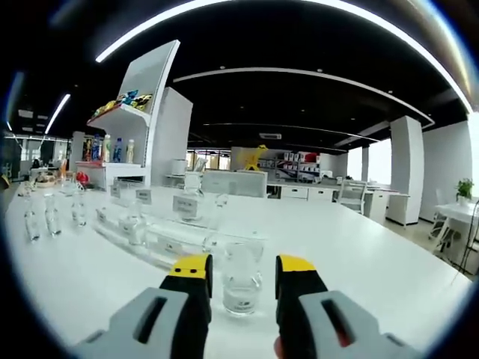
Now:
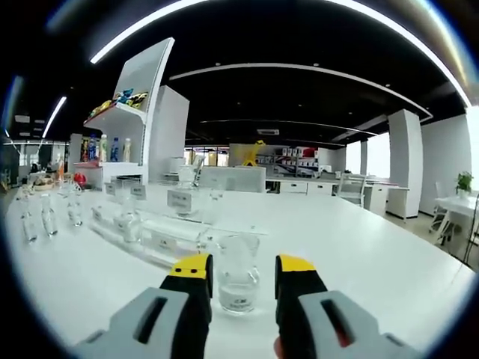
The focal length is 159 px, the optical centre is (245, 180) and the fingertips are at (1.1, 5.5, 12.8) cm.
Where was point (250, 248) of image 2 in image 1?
[255, 255]
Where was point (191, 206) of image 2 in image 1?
[197, 212]
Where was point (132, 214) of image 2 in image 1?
[137, 217]
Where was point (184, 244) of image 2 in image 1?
[190, 248]
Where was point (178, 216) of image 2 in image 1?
[183, 221]
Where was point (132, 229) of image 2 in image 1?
[137, 232]
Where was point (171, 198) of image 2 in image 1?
[177, 203]
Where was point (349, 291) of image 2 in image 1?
[350, 293]
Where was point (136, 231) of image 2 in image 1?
[141, 234]
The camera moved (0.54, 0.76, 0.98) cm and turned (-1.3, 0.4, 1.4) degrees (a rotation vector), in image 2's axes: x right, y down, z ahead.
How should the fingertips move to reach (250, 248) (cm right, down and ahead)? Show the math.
In image 1: (255, 255)
Lens distortion: small
Without the rotation = (255, 255) rotated by (1.3, -0.4, -1.4) degrees = (256, 250)
Disparity in x = 256 - 250 = 6 px, too small to triangulate
Depth ~ 13.0 cm
Right of the camera ~ 0.5 cm
Down from the camera ~ 6.0 cm
From the fingertips = (right, down, depth) - fingertips = (0.5, 6.0, 13.0) - (1.1, 5.5, 12.8) = (-0.6, 0.5, 0.2) cm
If I closed now, would that point be between the fingertips? yes
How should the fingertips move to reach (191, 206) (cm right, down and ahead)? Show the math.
In image 1: (197, 212)
Lens distortion: small
Without the rotation = (197, 212) rotated by (1.3, -0.4, -1.4) degrees = (197, 209)
Disparity in x = 197 - 191 = 6 px, too small to triangulate
Depth ~ 24.9 cm
Right of the camera ~ -8.8 cm
Down from the camera ~ 4.4 cm
From the fingertips = (right, down, depth) - fingertips = (-8.8, 4.4, 24.9) - (1.1, 5.5, 12.8) = (-9.9, -1.1, 12.1) cm
If I closed now, would that point be between the fingertips? no
